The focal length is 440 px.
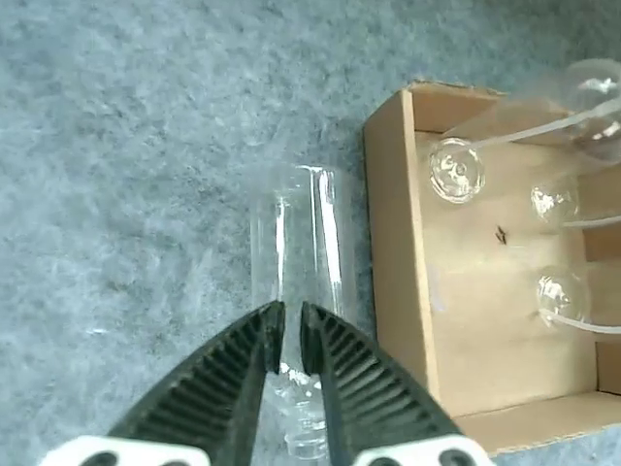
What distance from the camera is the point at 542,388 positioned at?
0.24 m

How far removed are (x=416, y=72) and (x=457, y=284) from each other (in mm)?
118

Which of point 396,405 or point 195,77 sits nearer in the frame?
point 396,405

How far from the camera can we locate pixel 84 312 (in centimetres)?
16.7

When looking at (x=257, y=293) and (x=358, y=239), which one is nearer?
(x=257, y=293)

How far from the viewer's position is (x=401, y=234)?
185 millimetres

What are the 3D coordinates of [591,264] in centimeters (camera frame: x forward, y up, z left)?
(26.1, -1.8, -16.1)

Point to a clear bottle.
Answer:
(296, 244)

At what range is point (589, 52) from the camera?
0.30 metres

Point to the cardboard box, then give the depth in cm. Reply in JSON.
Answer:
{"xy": [388, 244], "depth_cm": 19.6}

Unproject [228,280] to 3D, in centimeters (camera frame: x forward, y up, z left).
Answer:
(18.8, -2.0, 4.0)

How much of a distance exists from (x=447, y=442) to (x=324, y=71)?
0.619 feet

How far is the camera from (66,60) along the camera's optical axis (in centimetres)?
17.7

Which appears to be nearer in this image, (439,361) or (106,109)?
(106,109)

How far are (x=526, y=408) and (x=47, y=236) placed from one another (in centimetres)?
23.5

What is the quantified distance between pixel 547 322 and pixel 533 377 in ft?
0.10

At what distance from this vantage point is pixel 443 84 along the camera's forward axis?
196 mm

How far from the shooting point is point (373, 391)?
0.09 meters

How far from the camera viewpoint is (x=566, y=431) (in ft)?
0.64
